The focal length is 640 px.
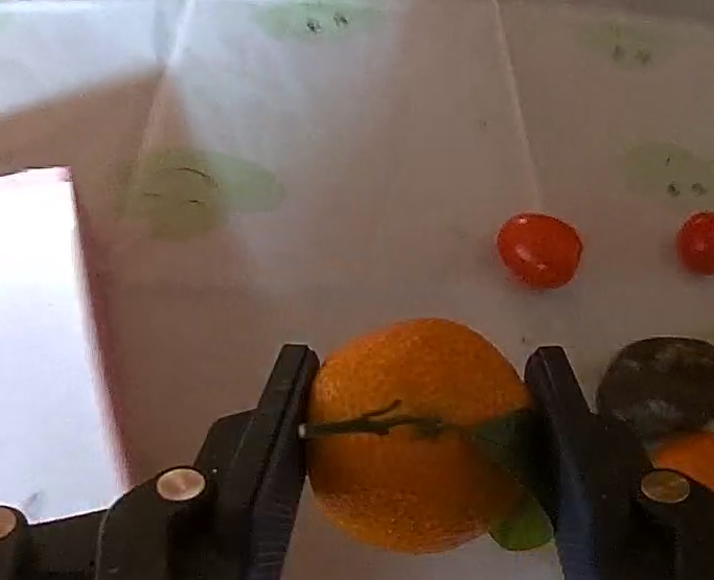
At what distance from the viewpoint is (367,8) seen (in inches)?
11.93

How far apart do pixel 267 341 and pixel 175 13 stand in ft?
0.61

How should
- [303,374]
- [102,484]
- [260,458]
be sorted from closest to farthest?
[260,458] → [303,374] → [102,484]

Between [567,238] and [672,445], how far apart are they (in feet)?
0.27

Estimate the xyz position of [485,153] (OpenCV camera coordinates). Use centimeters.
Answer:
(5.4, -5.7, 26.0)

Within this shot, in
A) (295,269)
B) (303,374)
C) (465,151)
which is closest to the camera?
(303,374)

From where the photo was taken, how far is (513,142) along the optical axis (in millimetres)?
265

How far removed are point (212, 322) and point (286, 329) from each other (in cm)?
2.5

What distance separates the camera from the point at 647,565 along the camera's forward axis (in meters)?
0.06

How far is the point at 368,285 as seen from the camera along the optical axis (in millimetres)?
224

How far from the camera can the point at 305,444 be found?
10.0 cm

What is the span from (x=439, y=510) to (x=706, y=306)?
0.611ft

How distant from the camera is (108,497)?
177mm

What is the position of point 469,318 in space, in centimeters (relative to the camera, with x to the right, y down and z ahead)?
(3.9, 1.0, 22.1)

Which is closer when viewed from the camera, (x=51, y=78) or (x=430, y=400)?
(x=430, y=400)

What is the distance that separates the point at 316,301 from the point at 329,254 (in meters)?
0.02

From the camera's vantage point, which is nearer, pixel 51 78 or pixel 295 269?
pixel 295 269

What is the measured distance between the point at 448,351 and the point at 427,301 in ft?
0.40

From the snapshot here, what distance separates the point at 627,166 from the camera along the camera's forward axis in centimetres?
26.4

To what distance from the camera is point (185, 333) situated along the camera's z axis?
8.25 inches

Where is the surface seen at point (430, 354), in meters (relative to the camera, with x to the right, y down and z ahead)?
(0.012, 0.011, 0.103)

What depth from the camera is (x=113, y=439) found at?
0.528ft
